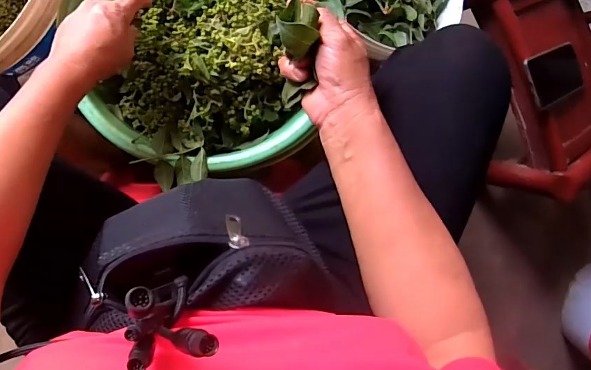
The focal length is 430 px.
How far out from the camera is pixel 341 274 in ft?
1.212

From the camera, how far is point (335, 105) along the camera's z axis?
0.370 meters

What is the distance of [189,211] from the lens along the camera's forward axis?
314 millimetres

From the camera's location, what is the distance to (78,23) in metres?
0.363

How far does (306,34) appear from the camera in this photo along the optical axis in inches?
13.97

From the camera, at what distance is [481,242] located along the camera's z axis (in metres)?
0.973

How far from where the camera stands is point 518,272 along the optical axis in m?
0.958
